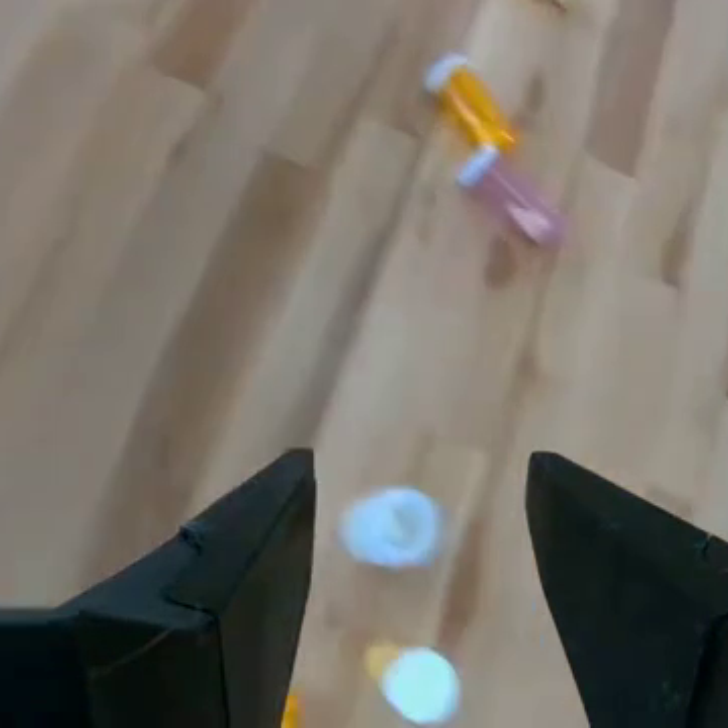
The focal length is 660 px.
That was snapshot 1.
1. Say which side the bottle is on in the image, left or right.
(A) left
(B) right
B
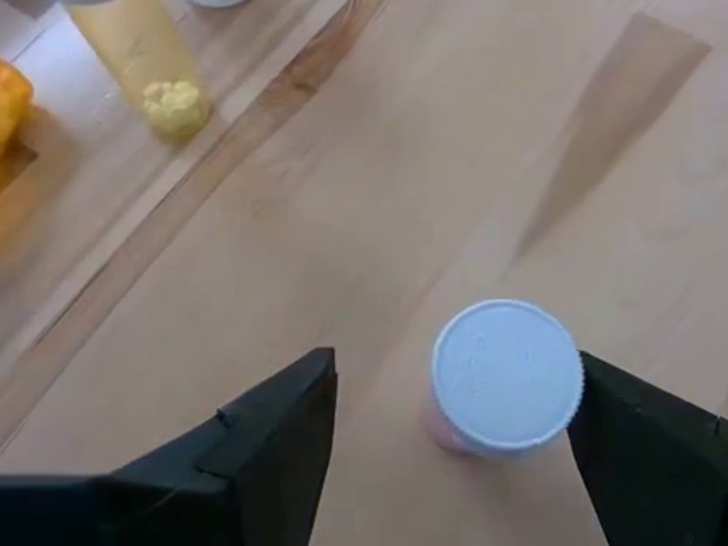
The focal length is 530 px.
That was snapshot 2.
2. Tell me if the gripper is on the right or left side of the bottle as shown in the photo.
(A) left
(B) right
B
